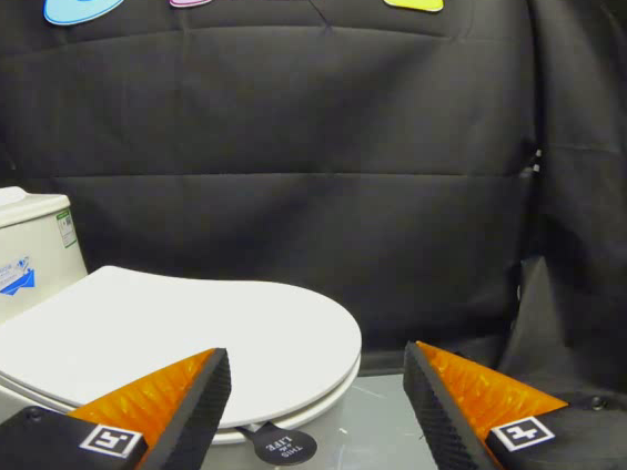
(1) Give me the range from the camera to the surface at (590, 273).
A) 1162 millimeters
B) 370 millimeters
C) 656 millimeters
Solution: C
(2) What depth does the camera see the surface at (221, 220) at?
A) 548 millimeters
B) 772 millimeters
C) 1087 millimeters
D) 1531 millimeters
Solution: B
(3) Tell me how far into the scene the surface at (528, 46) sits, measured from the camera.
A) 719 millimeters
B) 1015 millimeters
Solution: A
(4) Guess how far the surface at (413, 23) is from the lens.
A) 1282 millimeters
B) 704 millimeters
C) 2336 millimeters
D) 386 millimeters
Solution: B
(5) How far is the surface at (564, 125) to the surface at (413, 23)?
A) 934 millimeters
B) 466 millimeters
Solution: B
(6) Depth reading at the surface at (564, 125)?
A) 2454 millimeters
B) 1300 millimeters
C) 688 millimeters
Solution: C
(7) Find the distance between the surface at (43, 162) and the camera.
A) 1023 millimeters
B) 1516 millimeters
C) 691 millimeters
D) 2245 millimeters
Solution: C
(8) Compute the depth of the surface at (196, 92) in camera coordinates.
A) 355 millimeters
B) 702 millimeters
Solution: B
